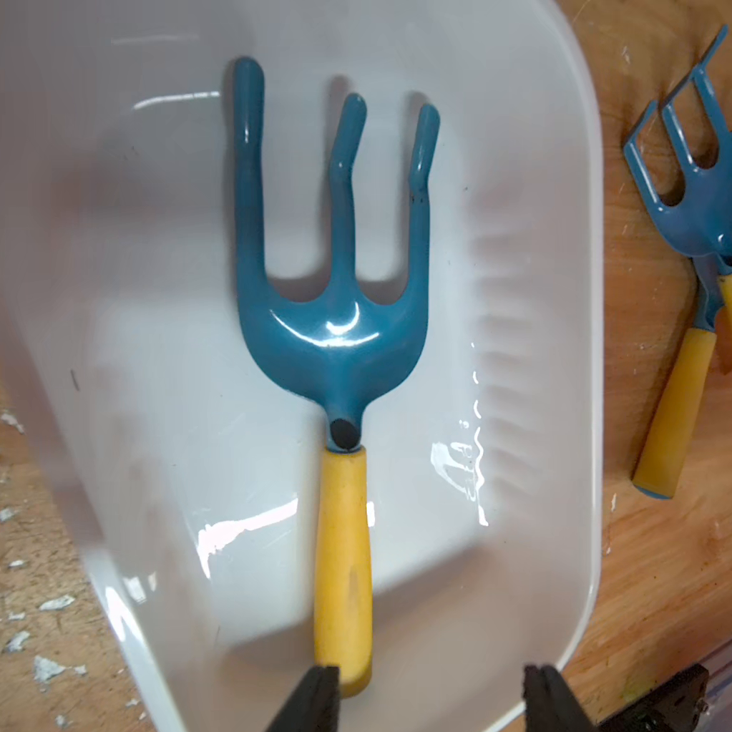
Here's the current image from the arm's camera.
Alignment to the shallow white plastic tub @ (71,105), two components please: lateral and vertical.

9.9 cm to the left, 10.0 cm up

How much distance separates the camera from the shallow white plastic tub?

13.4 cm

